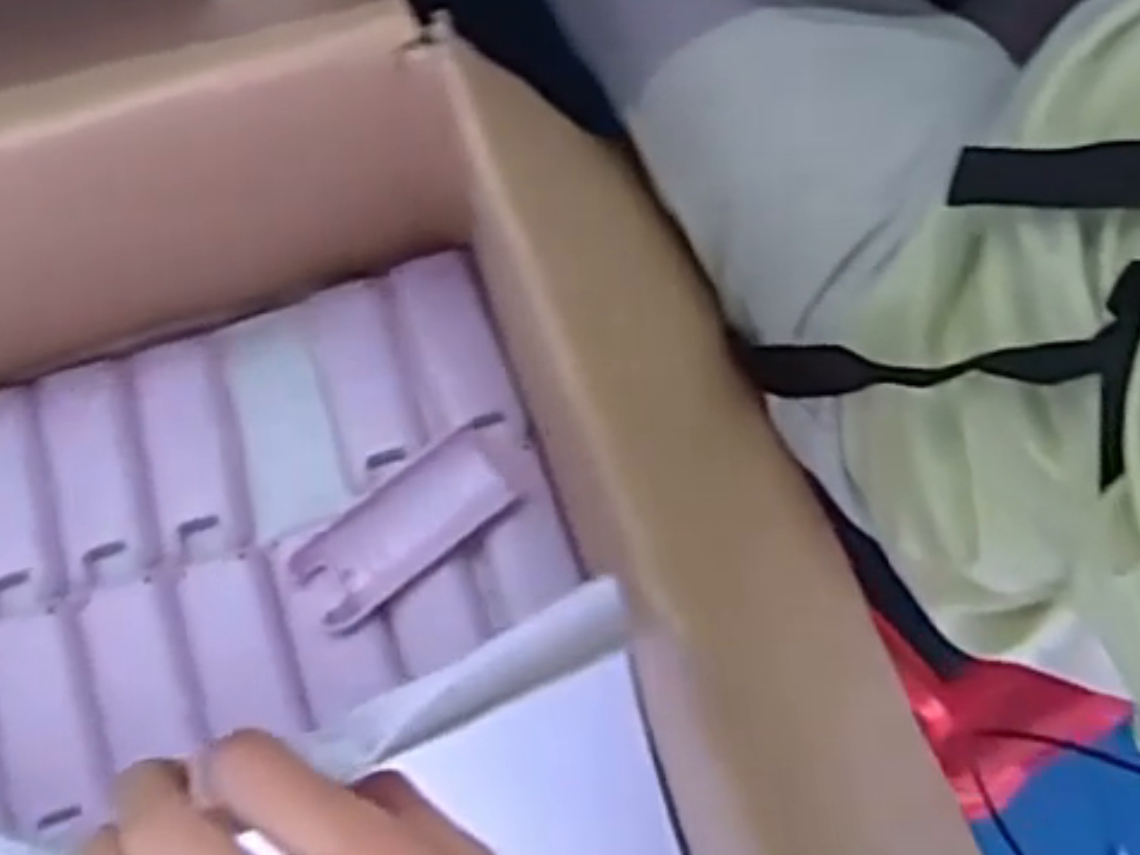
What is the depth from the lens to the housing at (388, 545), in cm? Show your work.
Edge pixels: (307, 603), (498, 459)
Real size across the view ≈ 11.0 cm
Size in pixels = √((498 - 307)² + (603 - 459)²) = 239 px
Focal length ≈ 1370 px
Depth = focal length × real size / size in pixels = 1370 × 11.0 / 239 = 63.1 cm
